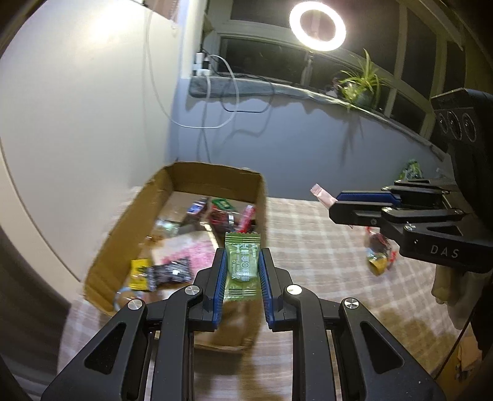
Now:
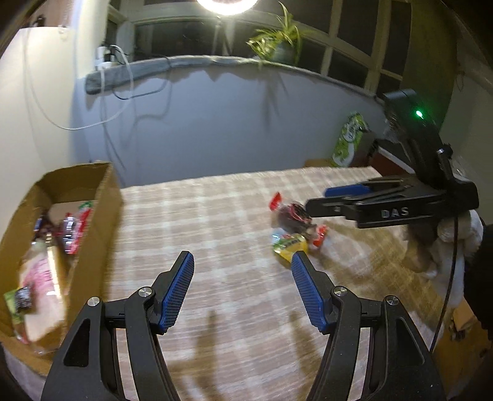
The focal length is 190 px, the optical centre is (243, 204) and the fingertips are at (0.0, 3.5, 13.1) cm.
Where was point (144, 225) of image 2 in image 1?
[280, 229]
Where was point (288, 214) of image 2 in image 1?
[377, 239]
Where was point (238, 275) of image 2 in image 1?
[348, 274]
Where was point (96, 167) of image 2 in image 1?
[244, 173]
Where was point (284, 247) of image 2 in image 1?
[375, 260]
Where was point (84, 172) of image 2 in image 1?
[227, 174]
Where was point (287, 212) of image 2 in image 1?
[377, 237]
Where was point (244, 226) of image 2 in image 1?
[348, 243]
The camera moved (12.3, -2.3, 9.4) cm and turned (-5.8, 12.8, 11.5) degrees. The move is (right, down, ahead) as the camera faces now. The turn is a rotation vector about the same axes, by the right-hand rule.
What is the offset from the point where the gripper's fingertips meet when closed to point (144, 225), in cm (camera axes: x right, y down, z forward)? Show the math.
Same point in image 1: (280, 229)
Lens distortion: too large to triangulate
Estimated depth: about 21.7 cm
Right of the camera: about -12.6 cm
Down from the camera: about 2.7 cm
Offset = (right, down, depth) - fingertips = (-12.6, 2.7, 21.7) - (0.0, 3.5, 13.1) = (-12.6, -0.8, 8.6) cm
Between the fingers? no
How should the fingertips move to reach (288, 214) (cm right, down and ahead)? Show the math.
Same point in image 1: (377, 239)
Lens distortion: too large to triangulate
Estimated depth: about 22.7 cm
Right of the camera: about 5.6 cm
Down from the camera: about 1.2 cm
Offset = (right, down, depth) - fingertips = (5.6, 1.2, 22.7) - (0.0, 3.5, 13.1) = (5.6, -2.3, 9.6) cm
Between the fingers? no
